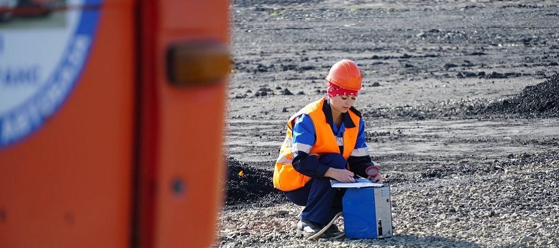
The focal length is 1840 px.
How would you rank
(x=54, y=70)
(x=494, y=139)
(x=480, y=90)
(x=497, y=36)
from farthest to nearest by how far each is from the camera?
(x=497, y=36), (x=480, y=90), (x=494, y=139), (x=54, y=70)

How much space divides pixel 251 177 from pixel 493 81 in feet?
53.7

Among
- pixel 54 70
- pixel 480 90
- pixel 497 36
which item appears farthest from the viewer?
pixel 497 36

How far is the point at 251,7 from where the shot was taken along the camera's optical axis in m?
60.9

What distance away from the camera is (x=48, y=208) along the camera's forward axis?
5.02 m

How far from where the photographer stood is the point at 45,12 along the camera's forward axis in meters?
4.87

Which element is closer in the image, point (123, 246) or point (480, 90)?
point (123, 246)

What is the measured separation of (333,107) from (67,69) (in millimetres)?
7664

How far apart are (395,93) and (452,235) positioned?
18.5 meters

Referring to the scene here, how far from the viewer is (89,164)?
5066 mm

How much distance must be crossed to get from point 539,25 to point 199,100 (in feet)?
156

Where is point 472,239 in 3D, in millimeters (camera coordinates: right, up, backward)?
(1299, -780, -12414)

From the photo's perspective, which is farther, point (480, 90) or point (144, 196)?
point (480, 90)

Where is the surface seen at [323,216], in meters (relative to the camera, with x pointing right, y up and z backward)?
(0.30, -0.63, -12.58)

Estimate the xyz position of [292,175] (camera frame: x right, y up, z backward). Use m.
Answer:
(0.09, -0.36, -12.78)

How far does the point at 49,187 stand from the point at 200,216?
2.08 feet

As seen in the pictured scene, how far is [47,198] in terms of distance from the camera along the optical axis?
16.4 feet

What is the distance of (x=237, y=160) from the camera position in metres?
19.2

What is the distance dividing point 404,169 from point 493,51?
73.7 ft

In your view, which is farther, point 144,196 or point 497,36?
point 497,36

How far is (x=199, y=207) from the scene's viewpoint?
546cm

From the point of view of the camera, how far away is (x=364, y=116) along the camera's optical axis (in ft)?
87.7

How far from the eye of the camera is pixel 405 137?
23.6 meters
